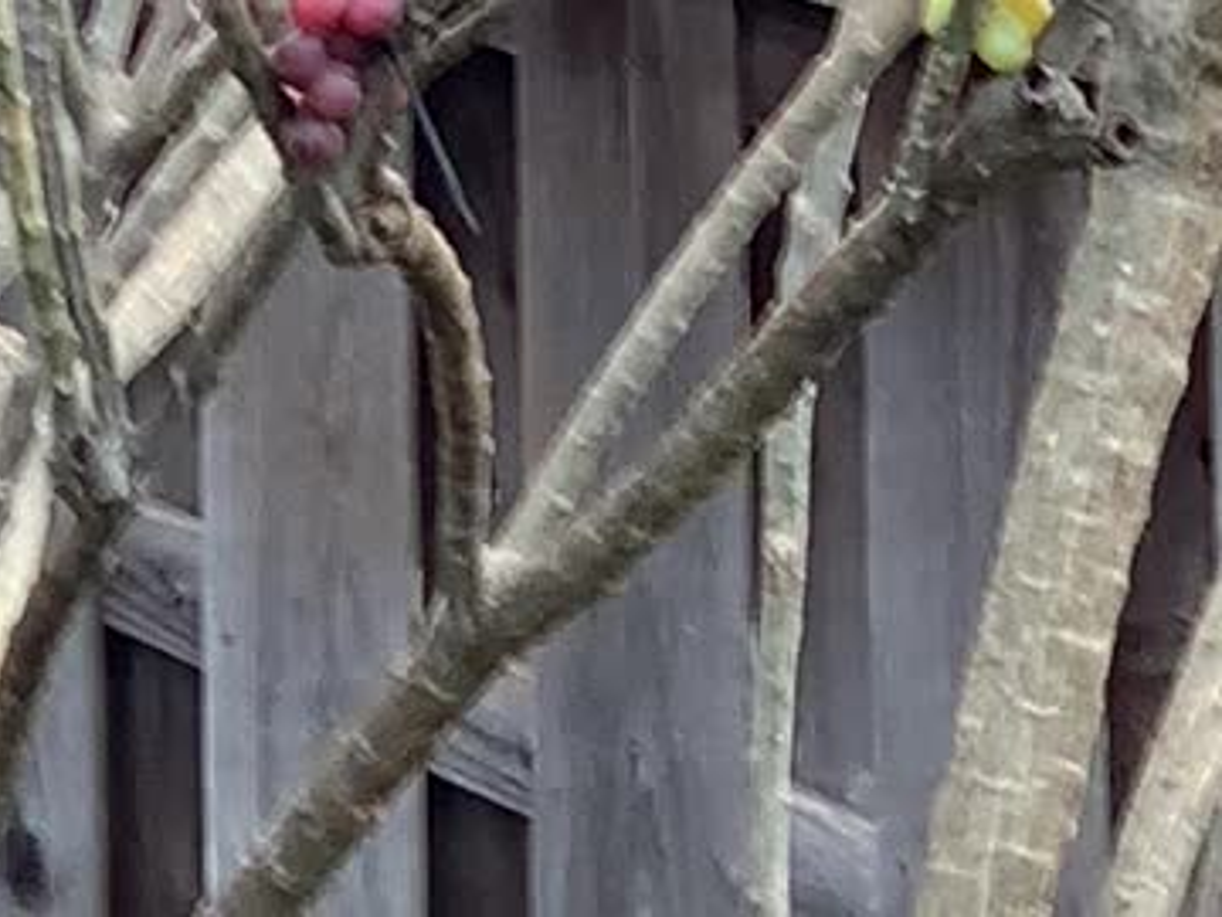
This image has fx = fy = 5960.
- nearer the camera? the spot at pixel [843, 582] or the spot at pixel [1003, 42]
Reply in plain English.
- I'd say the spot at pixel [1003, 42].
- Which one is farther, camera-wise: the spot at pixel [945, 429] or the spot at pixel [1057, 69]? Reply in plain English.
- The farther one is the spot at pixel [945, 429].
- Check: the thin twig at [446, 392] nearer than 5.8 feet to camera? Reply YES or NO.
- NO
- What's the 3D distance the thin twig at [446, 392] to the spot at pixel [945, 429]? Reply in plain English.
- About 3.9 feet.
